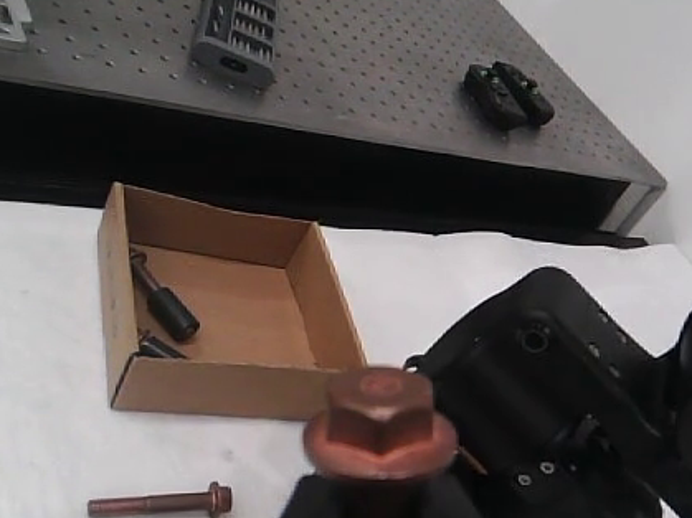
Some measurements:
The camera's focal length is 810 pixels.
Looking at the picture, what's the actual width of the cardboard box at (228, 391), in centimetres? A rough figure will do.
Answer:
16 cm.
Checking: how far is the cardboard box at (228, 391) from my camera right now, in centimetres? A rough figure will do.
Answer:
48 cm.
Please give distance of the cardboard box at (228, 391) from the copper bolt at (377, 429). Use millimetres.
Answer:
388 mm.
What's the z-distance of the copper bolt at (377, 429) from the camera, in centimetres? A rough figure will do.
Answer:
10 cm.
